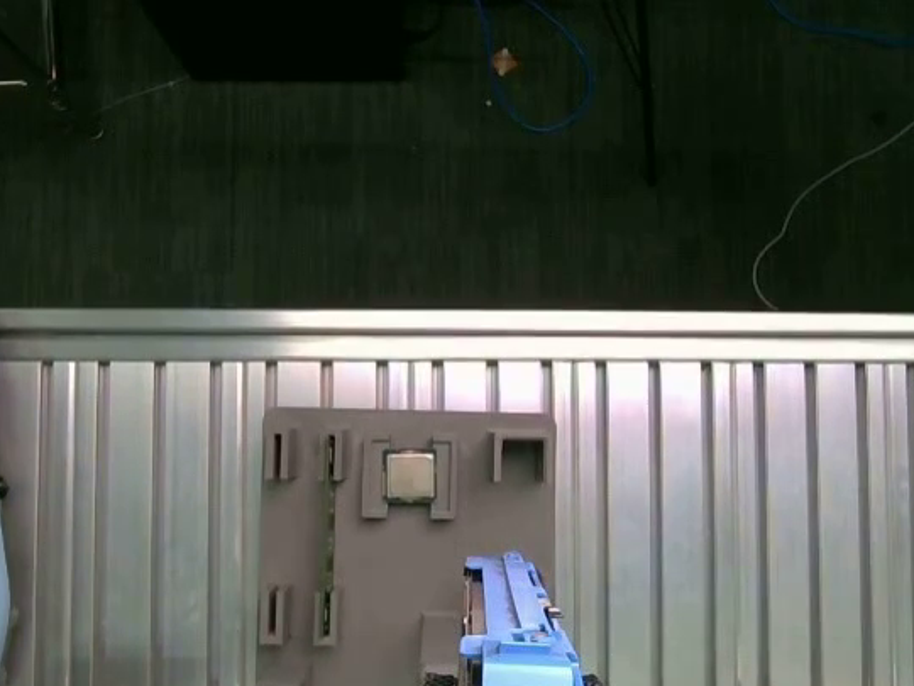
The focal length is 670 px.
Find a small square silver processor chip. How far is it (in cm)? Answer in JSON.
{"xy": [407, 470], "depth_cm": 45.8}
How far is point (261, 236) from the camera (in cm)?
129.4
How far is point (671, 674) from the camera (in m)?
0.483
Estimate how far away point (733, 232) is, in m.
1.341
